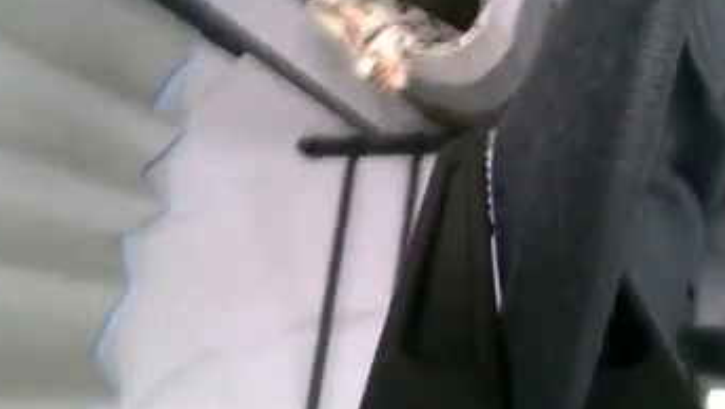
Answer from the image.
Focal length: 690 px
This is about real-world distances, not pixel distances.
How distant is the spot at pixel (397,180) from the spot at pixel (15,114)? ~0.71 m.
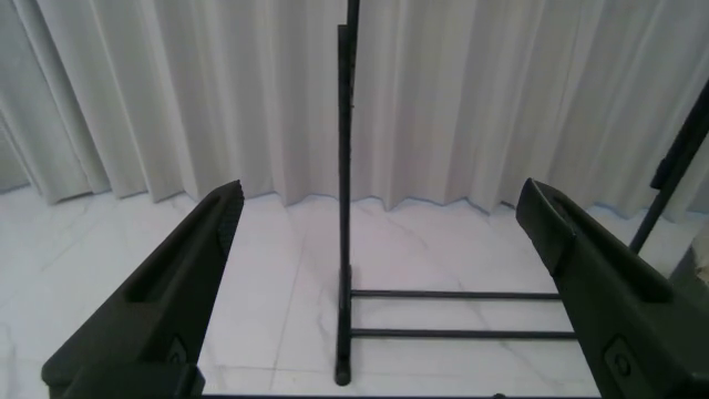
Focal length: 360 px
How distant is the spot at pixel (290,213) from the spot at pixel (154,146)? ~0.59 m.
